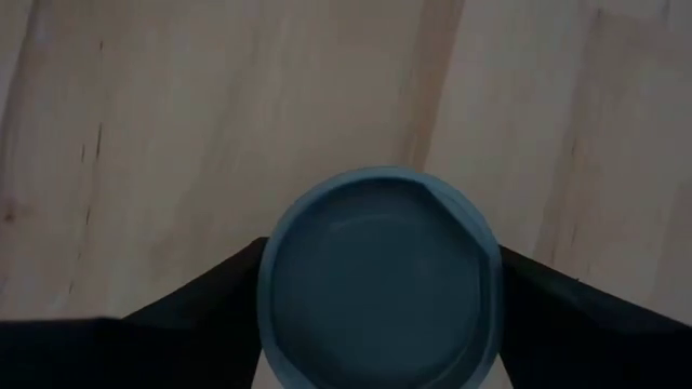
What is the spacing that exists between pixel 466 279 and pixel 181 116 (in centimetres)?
10.4

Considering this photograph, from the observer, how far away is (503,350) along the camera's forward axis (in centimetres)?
8.8

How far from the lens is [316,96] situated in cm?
12.1

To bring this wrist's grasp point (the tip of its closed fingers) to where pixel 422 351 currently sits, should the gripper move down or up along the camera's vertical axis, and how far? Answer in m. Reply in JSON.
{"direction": "down", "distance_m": 0.022}

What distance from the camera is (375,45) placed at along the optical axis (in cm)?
12.2

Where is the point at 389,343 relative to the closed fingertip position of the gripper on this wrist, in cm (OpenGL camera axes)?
(0.1, -2.0, 1.7)

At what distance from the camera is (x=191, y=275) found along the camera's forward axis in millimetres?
118

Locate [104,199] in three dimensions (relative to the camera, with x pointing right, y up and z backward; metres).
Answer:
(-0.082, -0.001, -0.116)

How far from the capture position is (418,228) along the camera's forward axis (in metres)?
0.094

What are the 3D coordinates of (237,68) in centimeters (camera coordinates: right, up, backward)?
(-3.8, 4.4, -11.9)

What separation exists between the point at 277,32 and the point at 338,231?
0.075 m

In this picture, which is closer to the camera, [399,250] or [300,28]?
[399,250]

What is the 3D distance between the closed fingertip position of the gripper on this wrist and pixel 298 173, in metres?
0.040

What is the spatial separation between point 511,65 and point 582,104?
0.098ft

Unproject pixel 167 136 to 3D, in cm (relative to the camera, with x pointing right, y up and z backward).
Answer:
(-6.1, 2.1, -11.7)

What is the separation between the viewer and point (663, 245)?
0.421ft

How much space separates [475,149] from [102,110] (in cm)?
12.8

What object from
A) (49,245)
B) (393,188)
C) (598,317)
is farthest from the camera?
(49,245)

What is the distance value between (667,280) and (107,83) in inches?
8.32

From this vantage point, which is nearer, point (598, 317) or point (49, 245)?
point (598, 317)

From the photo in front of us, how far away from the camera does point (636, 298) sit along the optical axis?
0.419ft

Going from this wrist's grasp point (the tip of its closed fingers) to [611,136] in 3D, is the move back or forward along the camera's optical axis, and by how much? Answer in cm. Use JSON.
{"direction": "forward", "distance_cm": 1.8}

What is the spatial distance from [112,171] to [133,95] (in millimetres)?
26

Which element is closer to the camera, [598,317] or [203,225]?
[598,317]

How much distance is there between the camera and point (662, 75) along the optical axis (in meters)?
0.129

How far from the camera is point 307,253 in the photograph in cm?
9.2

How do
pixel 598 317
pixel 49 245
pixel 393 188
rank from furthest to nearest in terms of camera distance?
pixel 49 245
pixel 393 188
pixel 598 317
